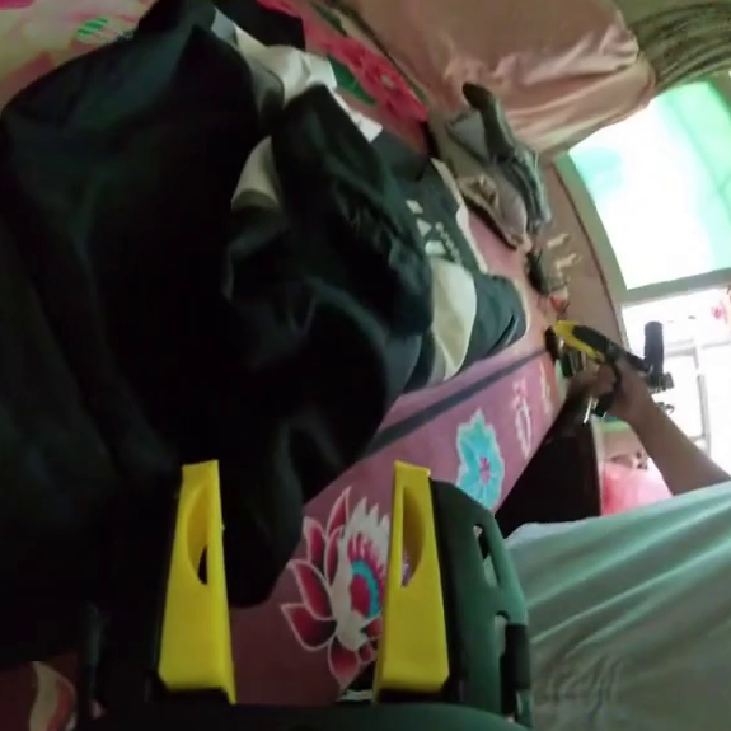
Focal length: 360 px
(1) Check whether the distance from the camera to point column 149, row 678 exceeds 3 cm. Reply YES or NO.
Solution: YES
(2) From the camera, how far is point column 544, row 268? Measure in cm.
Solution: 134.0 cm
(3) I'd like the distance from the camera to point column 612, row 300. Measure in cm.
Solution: 159.2 cm
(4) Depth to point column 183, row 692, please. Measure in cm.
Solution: 4.1 cm
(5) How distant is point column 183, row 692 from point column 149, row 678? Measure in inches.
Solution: 0.3 in
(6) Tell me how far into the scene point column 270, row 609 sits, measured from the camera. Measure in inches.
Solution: 8.5 in
